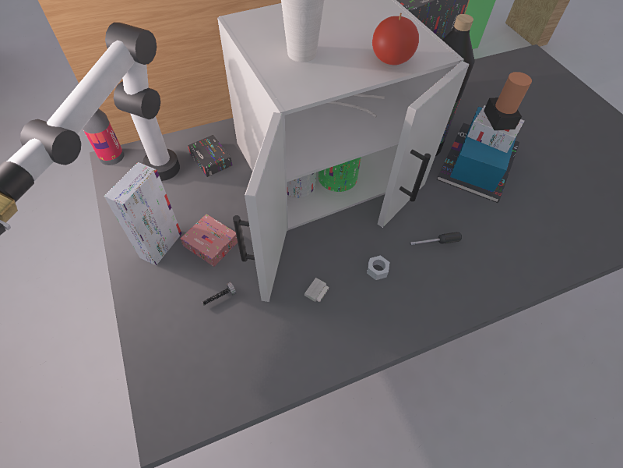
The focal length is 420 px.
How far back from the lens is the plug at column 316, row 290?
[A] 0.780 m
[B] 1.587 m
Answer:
[A] 0.780 m
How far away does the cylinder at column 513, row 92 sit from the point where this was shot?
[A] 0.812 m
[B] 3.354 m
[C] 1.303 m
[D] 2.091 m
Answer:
[A] 0.812 m
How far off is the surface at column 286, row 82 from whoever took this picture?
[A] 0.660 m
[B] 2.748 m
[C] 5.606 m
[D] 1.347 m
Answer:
[A] 0.660 m
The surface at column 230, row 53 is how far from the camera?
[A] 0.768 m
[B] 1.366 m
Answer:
[A] 0.768 m
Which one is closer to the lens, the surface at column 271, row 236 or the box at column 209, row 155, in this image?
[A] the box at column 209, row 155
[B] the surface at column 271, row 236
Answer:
[B] the surface at column 271, row 236
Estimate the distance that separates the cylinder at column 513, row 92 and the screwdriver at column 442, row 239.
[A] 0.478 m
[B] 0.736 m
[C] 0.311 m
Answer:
[C] 0.311 m
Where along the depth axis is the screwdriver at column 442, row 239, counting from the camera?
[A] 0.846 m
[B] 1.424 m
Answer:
[A] 0.846 m
